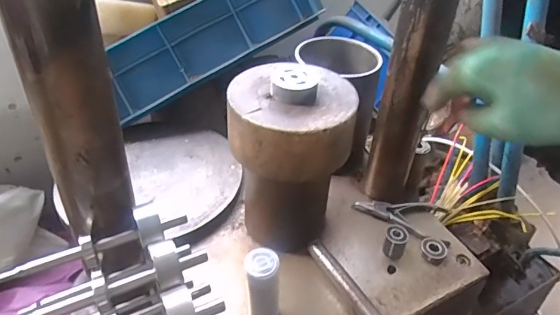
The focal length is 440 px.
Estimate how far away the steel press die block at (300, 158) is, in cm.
54.0
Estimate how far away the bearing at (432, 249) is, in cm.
59.1
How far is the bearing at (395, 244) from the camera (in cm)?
58.6
